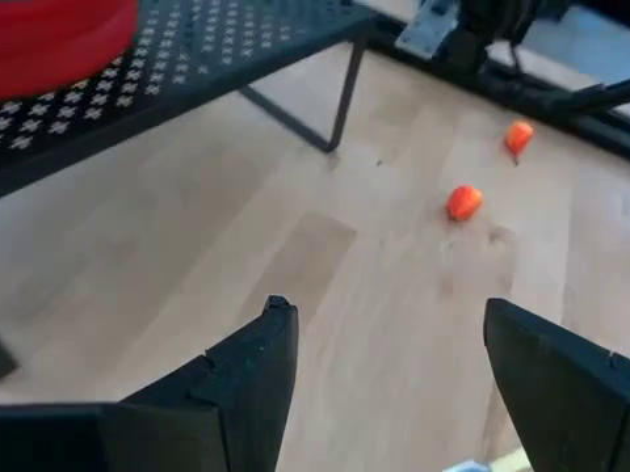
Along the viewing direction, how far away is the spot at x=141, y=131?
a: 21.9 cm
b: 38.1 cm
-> a
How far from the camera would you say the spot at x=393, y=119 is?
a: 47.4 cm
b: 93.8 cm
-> a
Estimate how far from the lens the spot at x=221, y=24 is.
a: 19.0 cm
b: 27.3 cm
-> b
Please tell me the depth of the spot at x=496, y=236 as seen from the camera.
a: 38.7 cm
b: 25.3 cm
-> a
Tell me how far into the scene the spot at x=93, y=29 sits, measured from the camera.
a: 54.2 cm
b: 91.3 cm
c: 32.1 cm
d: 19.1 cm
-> d
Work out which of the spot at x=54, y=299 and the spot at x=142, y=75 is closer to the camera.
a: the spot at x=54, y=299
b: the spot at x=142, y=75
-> b
